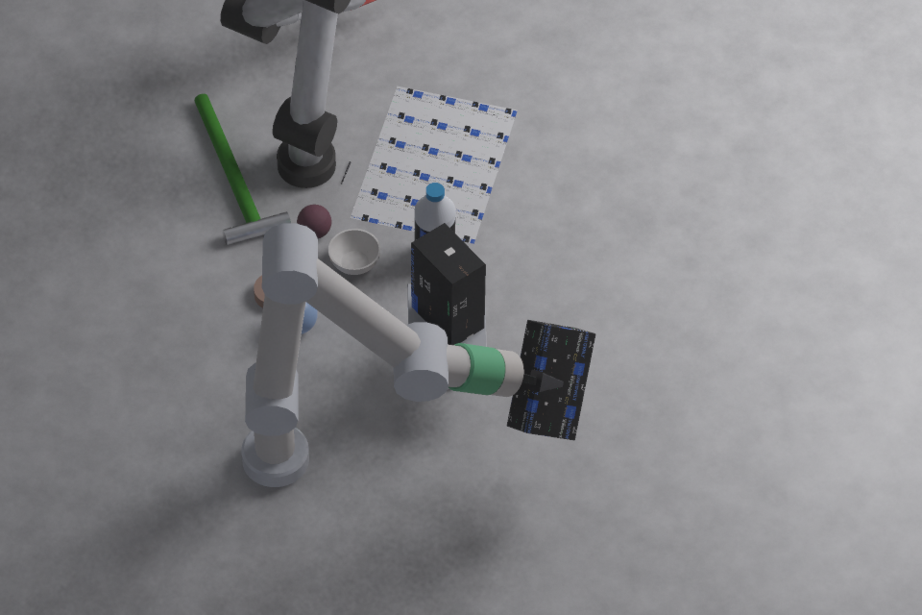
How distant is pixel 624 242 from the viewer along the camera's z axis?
5.37 m

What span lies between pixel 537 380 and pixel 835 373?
59.7 cm

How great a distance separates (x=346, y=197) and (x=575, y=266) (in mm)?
402

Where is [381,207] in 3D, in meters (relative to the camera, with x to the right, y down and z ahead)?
(-0.130, -0.165, 5.412)

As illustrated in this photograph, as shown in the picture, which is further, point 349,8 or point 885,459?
point 349,8

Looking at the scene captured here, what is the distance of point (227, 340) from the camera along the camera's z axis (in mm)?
5244

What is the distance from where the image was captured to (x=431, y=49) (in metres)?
5.62

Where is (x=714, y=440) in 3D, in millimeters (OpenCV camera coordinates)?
(395, 208, 5135)

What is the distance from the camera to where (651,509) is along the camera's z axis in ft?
16.59

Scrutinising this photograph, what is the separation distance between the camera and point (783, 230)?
539.1 centimetres

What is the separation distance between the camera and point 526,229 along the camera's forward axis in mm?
5387

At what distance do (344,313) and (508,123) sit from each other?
0.90 metres

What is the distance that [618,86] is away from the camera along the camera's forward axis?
219.58 inches

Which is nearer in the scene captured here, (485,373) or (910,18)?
(485,373)

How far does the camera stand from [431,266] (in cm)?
500.6

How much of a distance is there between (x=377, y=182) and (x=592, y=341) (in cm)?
65.5
